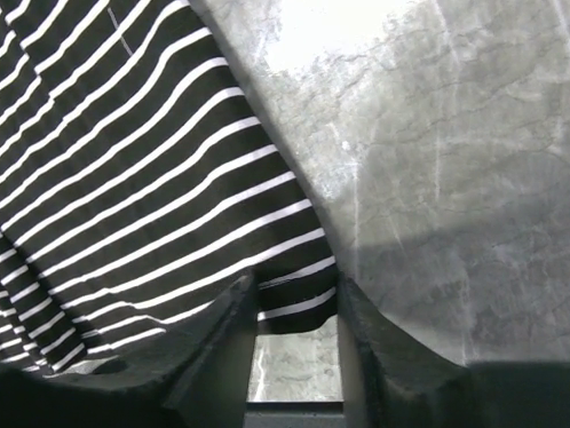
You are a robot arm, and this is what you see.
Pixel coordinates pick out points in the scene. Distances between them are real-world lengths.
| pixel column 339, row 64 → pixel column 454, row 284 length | 7.1 cm. |
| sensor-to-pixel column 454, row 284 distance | 12.9 cm. |
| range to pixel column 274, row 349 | 17.9 cm. |
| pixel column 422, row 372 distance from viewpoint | 7.2 cm. |
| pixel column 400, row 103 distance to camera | 11.9 cm. |
